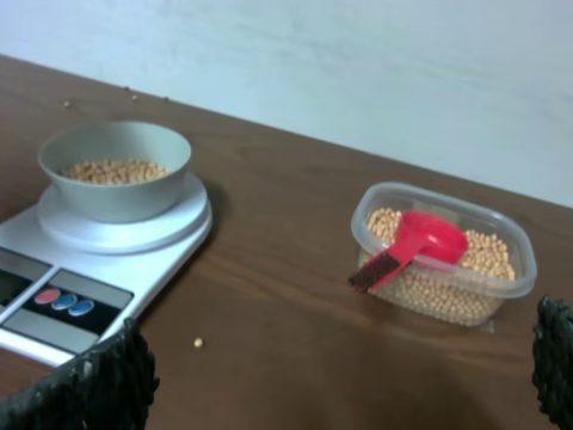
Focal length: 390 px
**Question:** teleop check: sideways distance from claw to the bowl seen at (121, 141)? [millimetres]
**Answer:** left 210

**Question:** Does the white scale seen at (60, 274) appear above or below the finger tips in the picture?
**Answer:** Above.

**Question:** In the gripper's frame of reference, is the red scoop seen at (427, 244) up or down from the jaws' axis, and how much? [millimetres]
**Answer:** down 89

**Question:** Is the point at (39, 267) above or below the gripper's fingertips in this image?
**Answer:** Above.

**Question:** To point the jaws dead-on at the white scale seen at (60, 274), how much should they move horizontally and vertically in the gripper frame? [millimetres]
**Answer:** left 210, down 95

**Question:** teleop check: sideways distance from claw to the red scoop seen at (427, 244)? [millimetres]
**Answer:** right 81

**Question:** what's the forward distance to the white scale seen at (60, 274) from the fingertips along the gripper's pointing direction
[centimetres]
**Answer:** 17.7

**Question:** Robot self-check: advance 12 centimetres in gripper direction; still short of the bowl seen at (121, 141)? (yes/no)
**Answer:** Yes.

